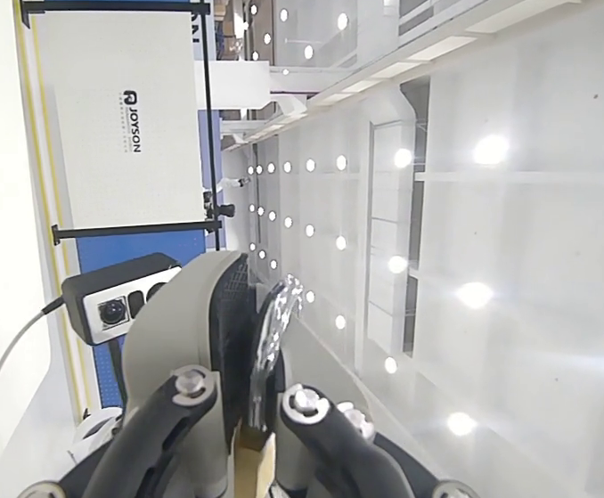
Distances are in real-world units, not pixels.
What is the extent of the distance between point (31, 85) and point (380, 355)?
589.1 cm

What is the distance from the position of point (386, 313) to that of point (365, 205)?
1.703 meters

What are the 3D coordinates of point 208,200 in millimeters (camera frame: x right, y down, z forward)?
(-650, -342, 2986)

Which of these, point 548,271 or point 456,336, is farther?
point 456,336

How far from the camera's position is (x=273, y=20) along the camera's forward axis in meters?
8.072

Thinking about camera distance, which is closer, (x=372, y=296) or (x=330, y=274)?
(x=372, y=296)

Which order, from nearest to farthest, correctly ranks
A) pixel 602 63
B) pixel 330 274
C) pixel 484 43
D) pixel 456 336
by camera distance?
pixel 602 63 → pixel 484 43 → pixel 456 336 → pixel 330 274

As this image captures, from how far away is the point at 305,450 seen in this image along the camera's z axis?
0.085 meters

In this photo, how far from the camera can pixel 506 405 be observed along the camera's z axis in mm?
4869

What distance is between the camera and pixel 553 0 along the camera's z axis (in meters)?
4.086

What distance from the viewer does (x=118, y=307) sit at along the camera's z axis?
0.225 meters

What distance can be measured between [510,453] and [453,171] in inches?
132.64

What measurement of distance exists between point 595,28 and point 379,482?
506.8 cm

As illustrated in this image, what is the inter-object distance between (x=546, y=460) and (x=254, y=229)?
584.4 cm

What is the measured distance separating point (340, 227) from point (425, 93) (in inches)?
98.97

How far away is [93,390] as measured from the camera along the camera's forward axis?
10.081ft

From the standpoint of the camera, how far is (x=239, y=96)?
6.275 m

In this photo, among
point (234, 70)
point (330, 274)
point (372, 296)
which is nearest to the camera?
point (234, 70)

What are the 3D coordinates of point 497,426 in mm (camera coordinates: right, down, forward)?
(2280, 2054, 4922)

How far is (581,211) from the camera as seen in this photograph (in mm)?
4150

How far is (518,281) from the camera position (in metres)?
4.713

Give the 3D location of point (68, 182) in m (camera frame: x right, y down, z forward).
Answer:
(-1.529, -0.447, 2.696)

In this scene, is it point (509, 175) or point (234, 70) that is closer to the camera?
point (509, 175)
